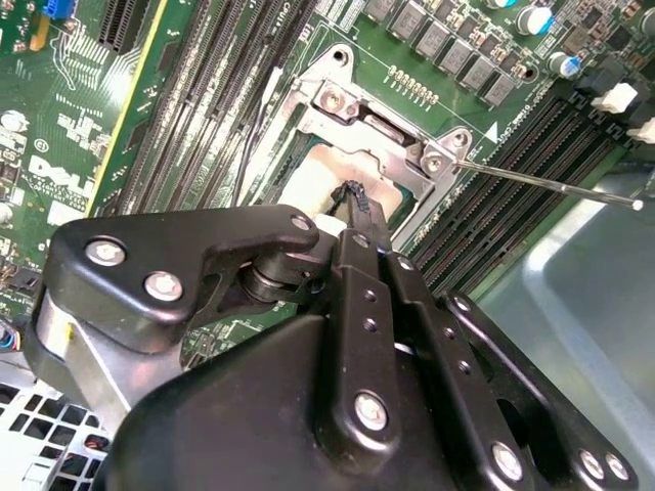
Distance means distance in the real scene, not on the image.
The distance from point 34,417 to point 579,310 is 29.1cm.
From the look of it, point 36,360 is 8.2cm from the camera.
Point 579,310 is at a depth of 15.7cm.
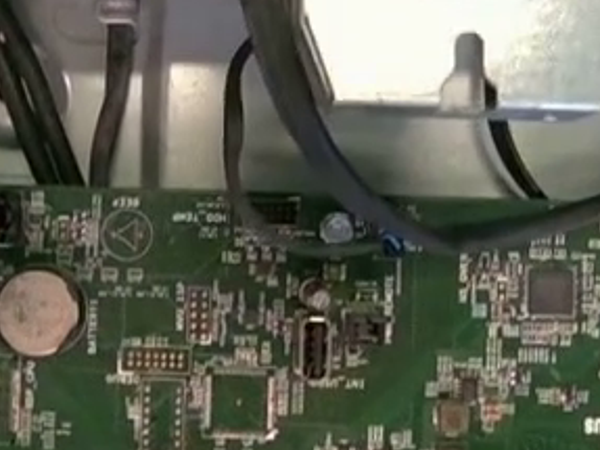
The distance from point 34,227 to point 193,197 is 3.9cm.
From the look of it, point 414,365 is 20.5cm from the camera.
Point 78,59 is at a depth of 21.5cm.
